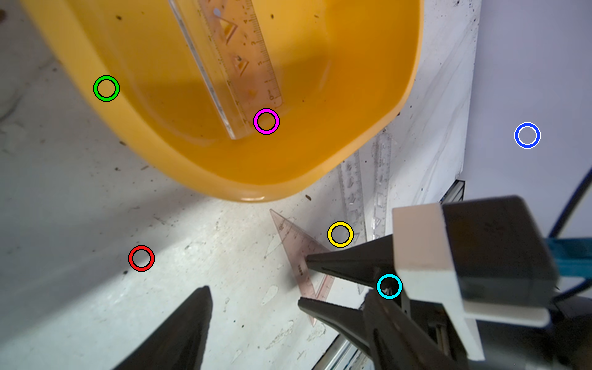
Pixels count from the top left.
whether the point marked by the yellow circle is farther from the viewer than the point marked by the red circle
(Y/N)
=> Y
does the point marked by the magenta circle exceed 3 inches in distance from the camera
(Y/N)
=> Y
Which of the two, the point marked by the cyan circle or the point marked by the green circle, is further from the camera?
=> the point marked by the cyan circle
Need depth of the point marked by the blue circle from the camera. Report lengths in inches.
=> approx. 18.6 inches
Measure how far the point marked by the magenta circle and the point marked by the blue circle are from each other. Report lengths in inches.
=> approx. 25.7 inches
